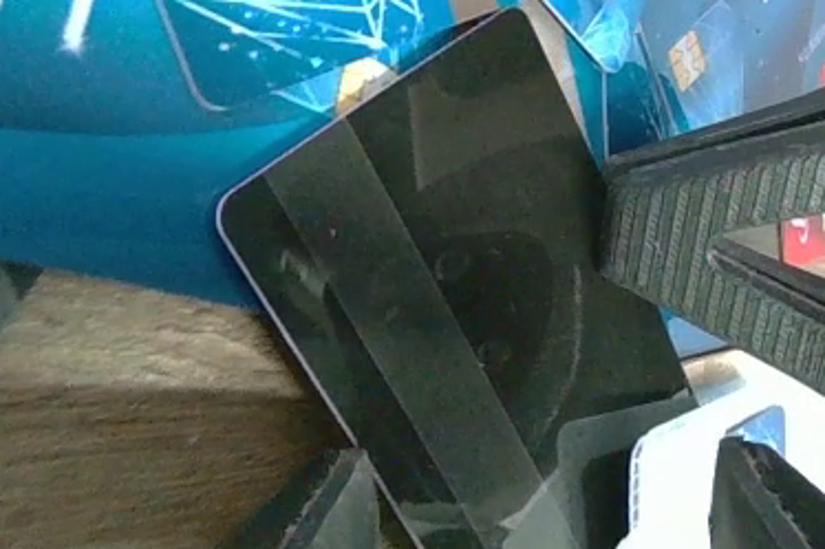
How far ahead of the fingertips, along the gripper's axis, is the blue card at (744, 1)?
103 millimeters
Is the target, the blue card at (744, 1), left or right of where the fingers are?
right
